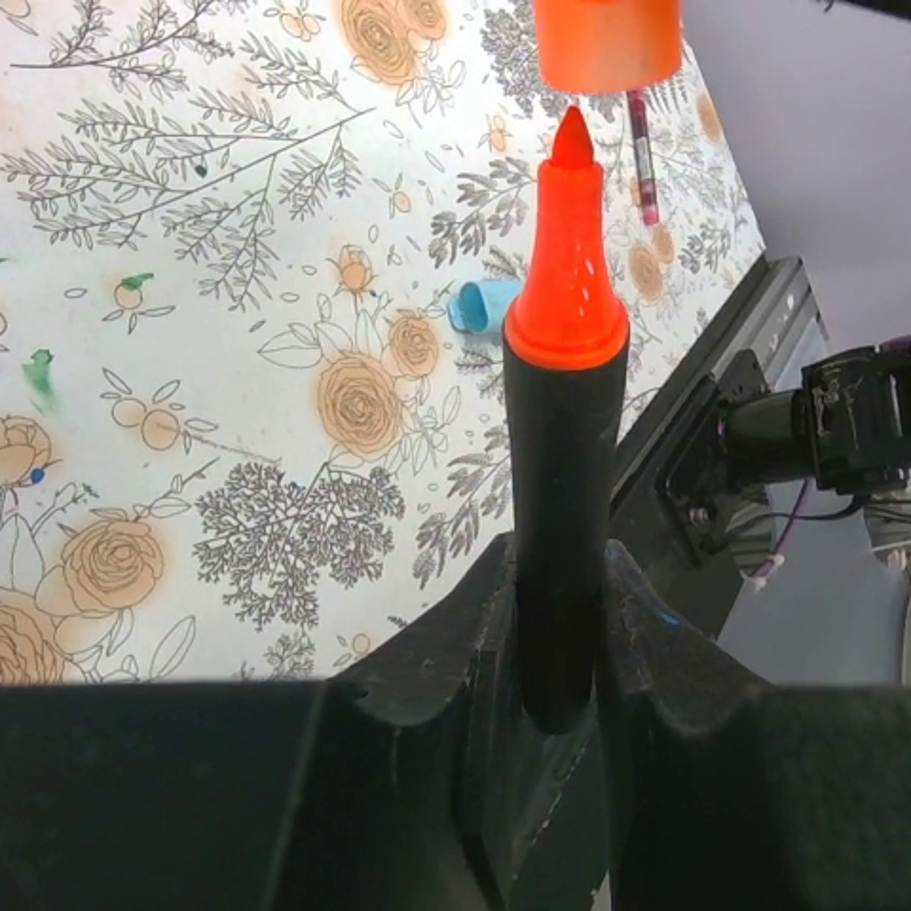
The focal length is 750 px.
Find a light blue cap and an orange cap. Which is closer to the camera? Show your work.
Light blue cap: at (477, 312), depth ≈ 33.3 cm
Orange cap: at (600, 46), depth ≈ 7.2 cm
Depths: 7.2 < 33.3
Answer: orange cap
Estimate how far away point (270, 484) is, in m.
0.25
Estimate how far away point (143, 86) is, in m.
0.24
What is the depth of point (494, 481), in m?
0.34
